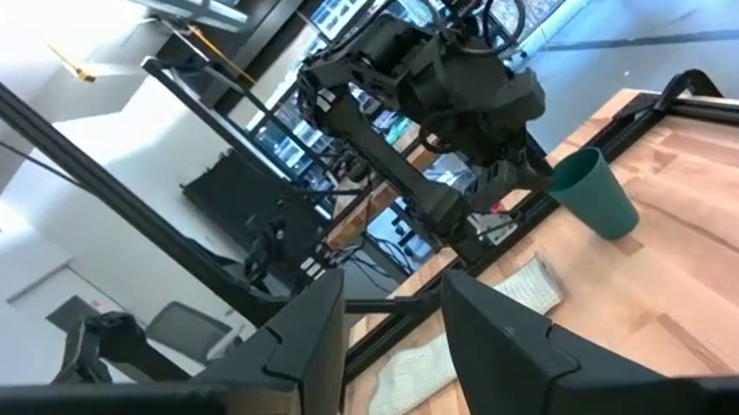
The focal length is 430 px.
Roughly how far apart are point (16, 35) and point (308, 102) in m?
3.249

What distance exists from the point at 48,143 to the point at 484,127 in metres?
0.677

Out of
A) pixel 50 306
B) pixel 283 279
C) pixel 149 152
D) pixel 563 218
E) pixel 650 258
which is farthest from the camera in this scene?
pixel 149 152

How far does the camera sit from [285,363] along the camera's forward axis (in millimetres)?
61

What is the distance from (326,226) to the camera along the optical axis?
207.1cm

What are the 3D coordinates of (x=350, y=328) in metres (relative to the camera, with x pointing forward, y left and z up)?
(1.011, 0.044, -0.283)

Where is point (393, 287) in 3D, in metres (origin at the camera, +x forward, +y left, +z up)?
(2.088, -0.114, -0.384)

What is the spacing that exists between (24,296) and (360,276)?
132.57 inches

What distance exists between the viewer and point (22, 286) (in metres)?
3.698

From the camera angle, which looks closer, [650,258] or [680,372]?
[680,372]

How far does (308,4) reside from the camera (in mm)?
4357

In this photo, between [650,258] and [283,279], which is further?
[283,279]

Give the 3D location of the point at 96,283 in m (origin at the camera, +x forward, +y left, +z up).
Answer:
(4.264, 2.724, -0.761)

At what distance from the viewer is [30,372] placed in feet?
10.985

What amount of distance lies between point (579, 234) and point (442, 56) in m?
0.384

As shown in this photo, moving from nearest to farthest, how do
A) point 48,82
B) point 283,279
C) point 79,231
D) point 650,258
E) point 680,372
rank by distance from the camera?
point 680,372, point 650,258, point 283,279, point 48,82, point 79,231

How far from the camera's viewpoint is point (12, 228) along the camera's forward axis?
3970mm

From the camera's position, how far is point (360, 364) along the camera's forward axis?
0.831 meters

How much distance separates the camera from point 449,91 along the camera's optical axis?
0.399 m

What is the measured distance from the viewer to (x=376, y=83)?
463mm

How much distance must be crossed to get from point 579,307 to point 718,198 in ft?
0.643

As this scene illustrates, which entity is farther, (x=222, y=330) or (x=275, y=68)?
(x=275, y=68)

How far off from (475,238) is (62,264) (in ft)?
15.080
